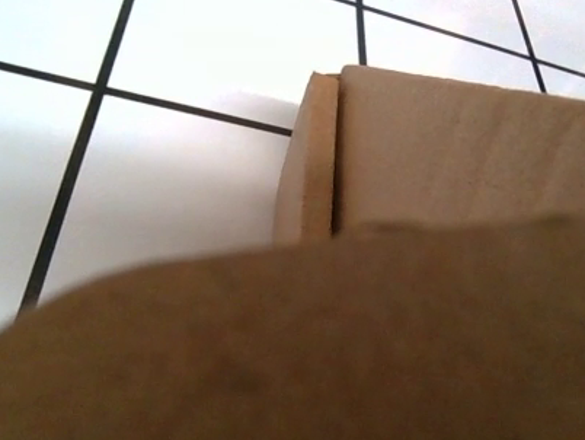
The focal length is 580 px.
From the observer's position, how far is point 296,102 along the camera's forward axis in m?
0.233

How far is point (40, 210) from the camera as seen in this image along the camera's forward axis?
0.572 ft

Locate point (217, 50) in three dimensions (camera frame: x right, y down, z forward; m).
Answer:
(-0.029, -0.067, 0.240)

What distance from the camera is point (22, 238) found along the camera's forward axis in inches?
6.59

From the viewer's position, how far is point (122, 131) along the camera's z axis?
20.1cm

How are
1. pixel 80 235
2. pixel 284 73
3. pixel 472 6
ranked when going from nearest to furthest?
pixel 80 235 → pixel 284 73 → pixel 472 6

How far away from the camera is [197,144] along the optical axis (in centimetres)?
20.6

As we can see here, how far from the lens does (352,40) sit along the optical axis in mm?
270

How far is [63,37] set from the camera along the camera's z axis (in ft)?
0.724

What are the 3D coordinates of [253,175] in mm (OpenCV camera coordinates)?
(-13, -15, 204)

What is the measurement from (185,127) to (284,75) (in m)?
0.054

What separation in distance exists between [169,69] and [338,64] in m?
0.073

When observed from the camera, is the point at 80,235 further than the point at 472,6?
No

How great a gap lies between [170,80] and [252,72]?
0.033 metres

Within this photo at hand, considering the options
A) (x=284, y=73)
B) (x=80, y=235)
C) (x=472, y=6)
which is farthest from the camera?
(x=472, y=6)

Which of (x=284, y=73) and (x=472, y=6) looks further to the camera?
(x=472, y=6)

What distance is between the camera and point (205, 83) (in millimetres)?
226

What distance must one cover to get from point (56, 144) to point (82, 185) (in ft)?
0.059

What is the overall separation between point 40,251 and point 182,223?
0.041 meters

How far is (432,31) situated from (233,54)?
4.44 inches

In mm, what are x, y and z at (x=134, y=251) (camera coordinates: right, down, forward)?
(-46, 10, 174)

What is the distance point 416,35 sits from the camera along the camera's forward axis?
0.288 m
